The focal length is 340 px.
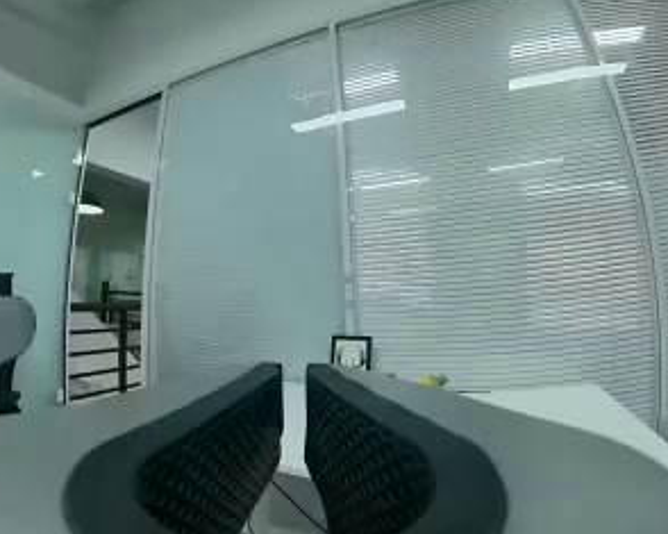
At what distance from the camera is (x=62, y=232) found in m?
2.09

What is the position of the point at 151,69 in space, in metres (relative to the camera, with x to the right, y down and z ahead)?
(-1.250, -1.330, 1.893)

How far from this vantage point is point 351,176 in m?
1.39

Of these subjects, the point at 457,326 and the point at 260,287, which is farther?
the point at 260,287

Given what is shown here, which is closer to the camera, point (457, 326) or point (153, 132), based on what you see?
point (457, 326)

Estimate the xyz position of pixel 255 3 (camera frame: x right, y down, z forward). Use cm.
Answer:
(-44.1, -154.9, 162.1)

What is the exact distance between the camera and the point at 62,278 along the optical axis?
6.898 ft

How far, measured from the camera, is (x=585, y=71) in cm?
108.0

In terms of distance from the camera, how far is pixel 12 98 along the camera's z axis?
1632 millimetres

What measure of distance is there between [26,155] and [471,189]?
9.157ft

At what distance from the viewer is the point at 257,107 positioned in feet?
5.13

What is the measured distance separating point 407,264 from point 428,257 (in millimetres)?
80

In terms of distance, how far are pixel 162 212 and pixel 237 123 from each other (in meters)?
0.66

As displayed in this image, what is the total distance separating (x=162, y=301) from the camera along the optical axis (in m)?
1.72

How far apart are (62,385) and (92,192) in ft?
5.28

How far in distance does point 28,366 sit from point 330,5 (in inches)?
117.67

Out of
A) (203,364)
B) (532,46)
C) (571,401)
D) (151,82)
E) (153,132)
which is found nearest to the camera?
(571,401)

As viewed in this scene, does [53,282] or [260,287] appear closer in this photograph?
[260,287]

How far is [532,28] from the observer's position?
1.14m

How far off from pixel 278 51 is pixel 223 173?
28.25 inches

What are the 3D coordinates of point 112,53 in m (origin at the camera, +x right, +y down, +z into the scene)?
(-1.795, -1.691, 2.092)

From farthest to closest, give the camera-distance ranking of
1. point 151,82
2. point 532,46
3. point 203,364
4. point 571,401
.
point 151,82
point 203,364
point 532,46
point 571,401

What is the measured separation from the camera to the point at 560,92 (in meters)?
1.12
